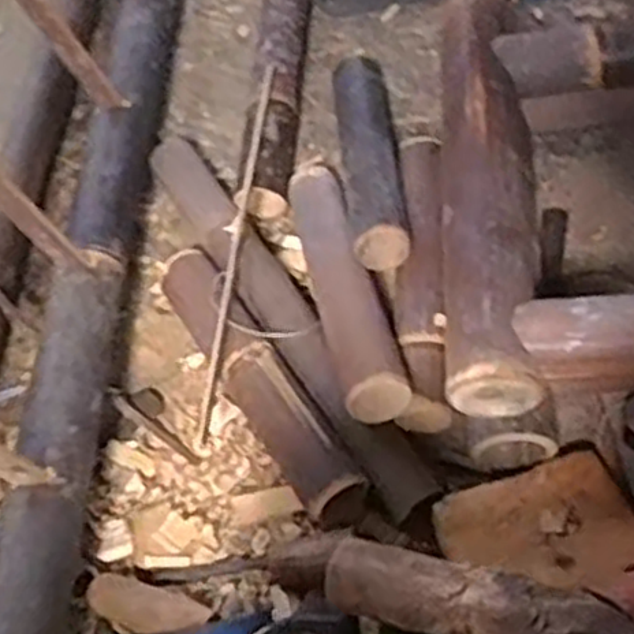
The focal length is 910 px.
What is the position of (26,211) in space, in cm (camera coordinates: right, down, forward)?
(-26.2, -9.7, 84.7)

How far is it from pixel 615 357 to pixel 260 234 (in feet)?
1.477

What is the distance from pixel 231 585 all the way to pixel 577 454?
0.329 m

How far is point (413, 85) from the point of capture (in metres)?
1.117

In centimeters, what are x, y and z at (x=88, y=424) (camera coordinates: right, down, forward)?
(-20.2, 9.4, 83.8)

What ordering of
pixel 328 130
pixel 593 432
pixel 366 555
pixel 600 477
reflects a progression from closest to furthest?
pixel 366 555 < pixel 600 477 < pixel 593 432 < pixel 328 130

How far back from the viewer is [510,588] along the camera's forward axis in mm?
651

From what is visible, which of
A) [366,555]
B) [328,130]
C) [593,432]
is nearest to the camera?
[366,555]

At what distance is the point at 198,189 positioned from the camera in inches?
40.53

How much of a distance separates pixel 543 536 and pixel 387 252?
0.306 m

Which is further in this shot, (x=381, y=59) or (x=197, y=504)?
(x=381, y=59)

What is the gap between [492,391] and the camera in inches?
29.97

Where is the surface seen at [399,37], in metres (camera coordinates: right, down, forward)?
(0.108, -0.364, 1.158)

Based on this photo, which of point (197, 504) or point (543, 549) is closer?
point (543, 549)

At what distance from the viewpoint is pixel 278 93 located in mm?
1066

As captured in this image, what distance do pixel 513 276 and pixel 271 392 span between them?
252 millimetres

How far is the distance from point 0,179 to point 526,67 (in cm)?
52.3

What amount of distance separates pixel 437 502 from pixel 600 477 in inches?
5.69

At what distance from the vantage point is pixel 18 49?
123.0cm

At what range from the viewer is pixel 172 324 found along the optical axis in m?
0.984

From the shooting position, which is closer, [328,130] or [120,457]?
[120,457]

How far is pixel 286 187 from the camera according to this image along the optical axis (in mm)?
1021

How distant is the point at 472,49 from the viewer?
924 millimetres
